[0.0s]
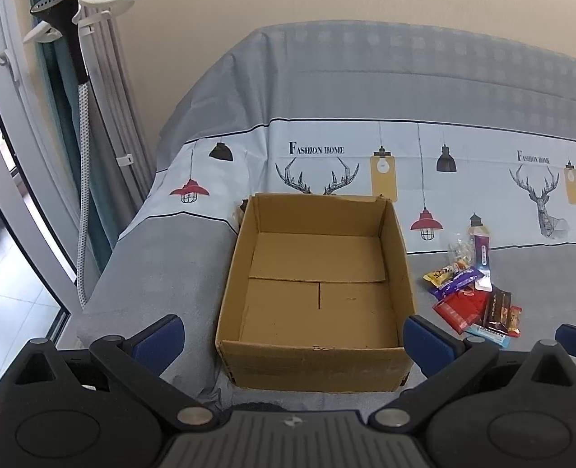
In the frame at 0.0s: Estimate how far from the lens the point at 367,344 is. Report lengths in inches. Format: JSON {"answer_in": 21}
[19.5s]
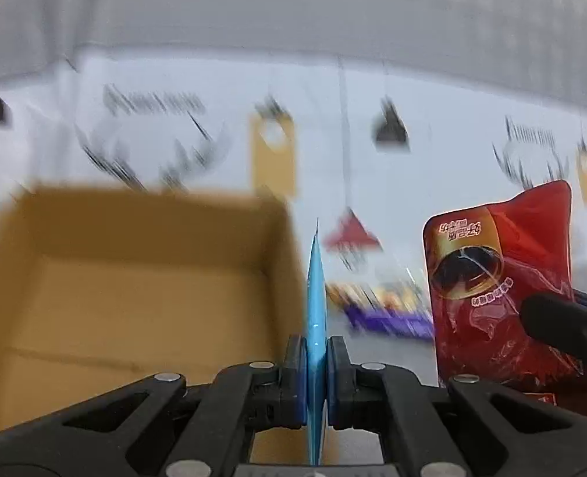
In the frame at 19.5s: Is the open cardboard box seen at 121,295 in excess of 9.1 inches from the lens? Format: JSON {"answer": true}
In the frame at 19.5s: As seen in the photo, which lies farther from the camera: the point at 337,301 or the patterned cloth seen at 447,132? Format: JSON {"answer": "patterned cloth seen at 447,132"}
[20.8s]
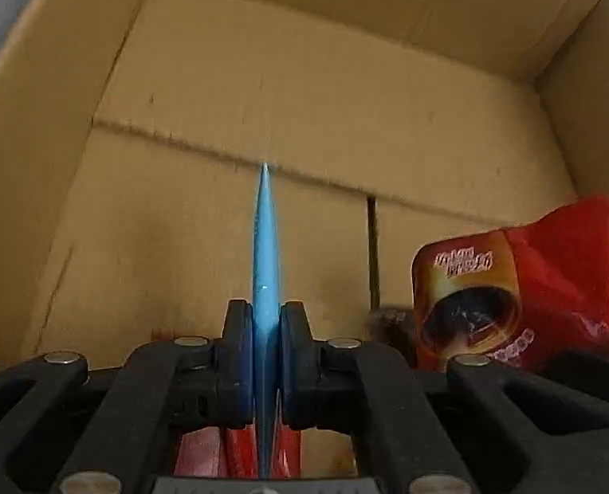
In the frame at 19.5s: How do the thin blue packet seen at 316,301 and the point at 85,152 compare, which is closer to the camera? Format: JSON {"answer": "thin blue packet seen at 316,301"}
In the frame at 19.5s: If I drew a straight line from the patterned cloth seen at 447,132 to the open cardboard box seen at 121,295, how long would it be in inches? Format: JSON {"answer_in": 20}
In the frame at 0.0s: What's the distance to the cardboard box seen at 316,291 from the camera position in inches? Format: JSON {"answer_in": 24}
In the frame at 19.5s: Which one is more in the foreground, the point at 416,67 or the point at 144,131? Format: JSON {"answer": "point at 144,131"}
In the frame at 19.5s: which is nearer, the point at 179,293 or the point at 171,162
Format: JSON {"answer": "point at 179,293"}
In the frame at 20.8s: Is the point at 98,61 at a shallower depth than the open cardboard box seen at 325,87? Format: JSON {"answer": true}
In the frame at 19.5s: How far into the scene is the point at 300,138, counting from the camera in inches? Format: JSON {"answer_in": 22}
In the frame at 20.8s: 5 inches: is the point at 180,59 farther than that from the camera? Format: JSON {"answer": true}
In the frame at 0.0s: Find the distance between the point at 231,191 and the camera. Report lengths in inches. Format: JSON {"answer_in": 27}
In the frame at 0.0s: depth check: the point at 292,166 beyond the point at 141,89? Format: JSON {"answer": false}
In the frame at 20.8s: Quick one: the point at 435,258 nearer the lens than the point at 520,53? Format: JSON {"answer": true}
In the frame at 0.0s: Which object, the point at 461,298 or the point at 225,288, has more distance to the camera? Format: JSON {"answer": "point at 461,298"}
